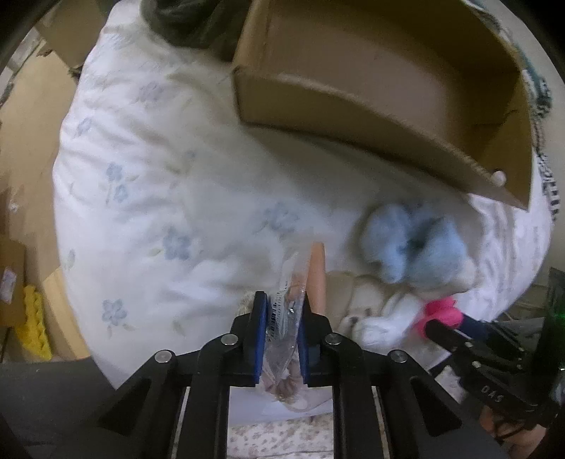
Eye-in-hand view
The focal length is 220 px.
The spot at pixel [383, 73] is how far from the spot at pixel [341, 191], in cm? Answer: approx 13.8 cm
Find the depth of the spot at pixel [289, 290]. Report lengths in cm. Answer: Close to 11.0 cm.
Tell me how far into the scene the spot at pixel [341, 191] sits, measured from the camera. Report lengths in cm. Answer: It's 15.5 cm away.
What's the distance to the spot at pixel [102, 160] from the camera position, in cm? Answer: Estimated at 12.0 cm.
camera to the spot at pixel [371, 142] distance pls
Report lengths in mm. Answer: Maybe 124 mm.
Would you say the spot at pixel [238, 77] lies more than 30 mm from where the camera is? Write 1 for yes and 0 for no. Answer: 1
